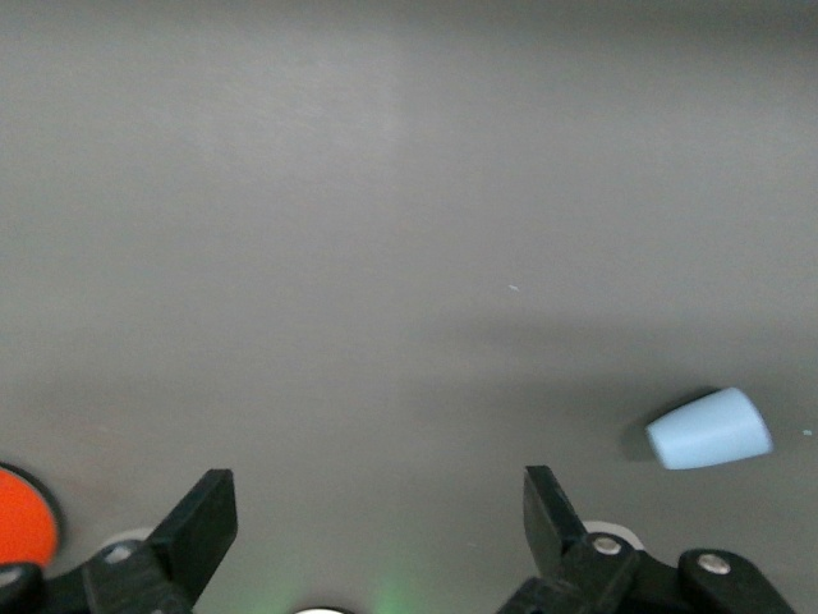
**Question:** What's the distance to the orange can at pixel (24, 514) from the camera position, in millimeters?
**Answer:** About 645 mm.

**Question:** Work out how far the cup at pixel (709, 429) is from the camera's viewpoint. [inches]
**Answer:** 22.0 in or so.

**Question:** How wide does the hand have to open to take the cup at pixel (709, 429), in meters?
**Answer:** It measures about 0.075 m.

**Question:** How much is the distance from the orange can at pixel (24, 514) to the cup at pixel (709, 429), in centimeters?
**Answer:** The distance is about 86.2 cm.

